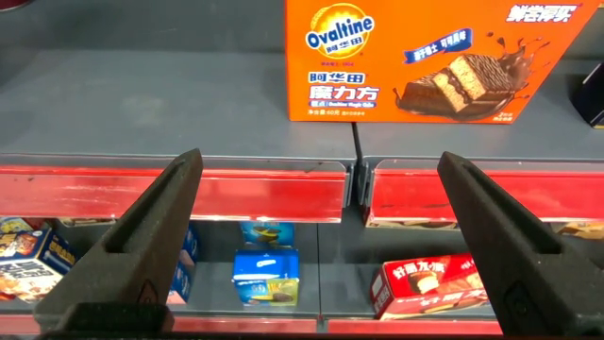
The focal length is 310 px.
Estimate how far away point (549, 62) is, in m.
0.20
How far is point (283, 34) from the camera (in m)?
0.33
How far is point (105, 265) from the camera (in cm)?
7.3
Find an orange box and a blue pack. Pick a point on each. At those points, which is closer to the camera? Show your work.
Orange box: at (430, 61), depth ~ 19.9 cm
Blue pack: at (265, 268), depth ~ 47.4 cm
Compare the depths: 19.9 < 47.4
Closer: orange box
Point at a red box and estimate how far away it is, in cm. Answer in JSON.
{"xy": [422, 286], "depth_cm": 47.2}
